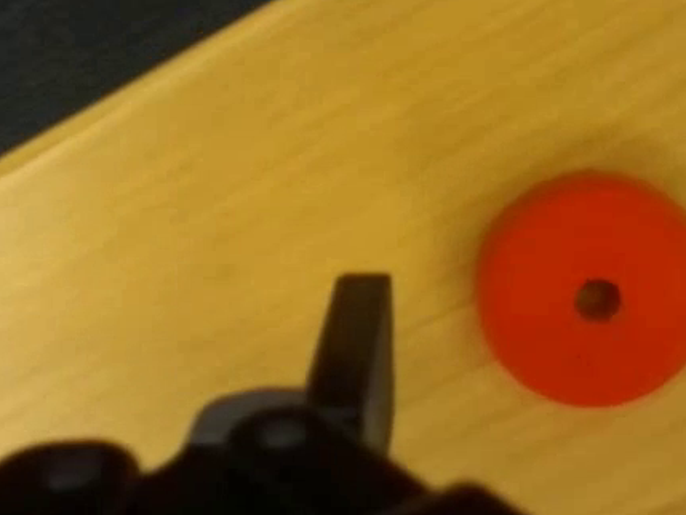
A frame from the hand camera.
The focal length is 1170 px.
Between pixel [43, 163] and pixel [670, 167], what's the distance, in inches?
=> 3.9
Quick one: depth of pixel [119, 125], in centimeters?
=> 18.7
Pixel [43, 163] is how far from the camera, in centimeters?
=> 19.0
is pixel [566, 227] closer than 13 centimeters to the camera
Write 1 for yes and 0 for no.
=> 0
